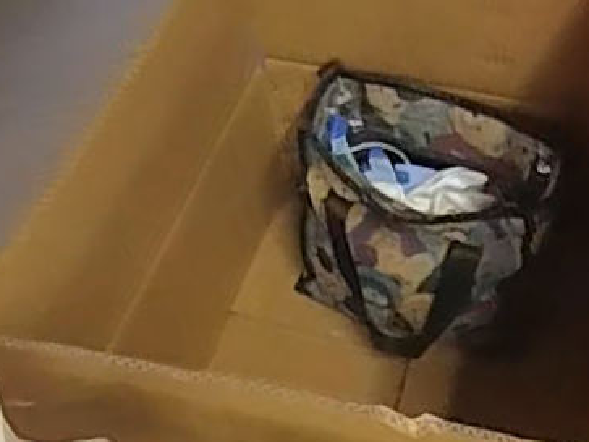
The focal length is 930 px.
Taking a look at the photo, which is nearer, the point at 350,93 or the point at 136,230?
the point at 136,230

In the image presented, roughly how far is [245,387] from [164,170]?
353 millimetres

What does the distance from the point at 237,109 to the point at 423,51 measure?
7.34 inches

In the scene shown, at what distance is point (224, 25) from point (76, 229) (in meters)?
0.222

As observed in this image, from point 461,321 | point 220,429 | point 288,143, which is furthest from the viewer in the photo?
point 288,143

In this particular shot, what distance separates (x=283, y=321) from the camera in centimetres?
100.6

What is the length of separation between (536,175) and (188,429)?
45.5 cm

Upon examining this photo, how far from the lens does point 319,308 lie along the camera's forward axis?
996 mm

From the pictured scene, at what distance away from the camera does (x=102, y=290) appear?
2.613 feet

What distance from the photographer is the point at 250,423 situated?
51.3cm

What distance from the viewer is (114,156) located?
29.83 inches

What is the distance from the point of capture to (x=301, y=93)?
993mm

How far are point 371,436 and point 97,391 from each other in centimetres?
16.1

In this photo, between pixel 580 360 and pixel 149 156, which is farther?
pixel 580 360

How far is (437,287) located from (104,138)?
0.320m

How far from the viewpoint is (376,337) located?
0.971m

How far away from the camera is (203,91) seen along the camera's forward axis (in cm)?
83.1

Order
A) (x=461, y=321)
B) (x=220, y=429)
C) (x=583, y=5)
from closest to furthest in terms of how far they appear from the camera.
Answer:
(x=220, y=429), (x=583, y=5), (x=461, y=321)

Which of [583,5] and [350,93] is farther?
[350,93]

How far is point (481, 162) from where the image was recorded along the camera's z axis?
885mm

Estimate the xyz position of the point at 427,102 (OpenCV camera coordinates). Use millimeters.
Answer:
(127, -113, 883)

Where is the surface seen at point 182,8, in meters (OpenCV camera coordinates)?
(-0.086, -0.167, 0.765)

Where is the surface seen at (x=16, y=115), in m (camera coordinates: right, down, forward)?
(-0.448, -0.172, 1.636)
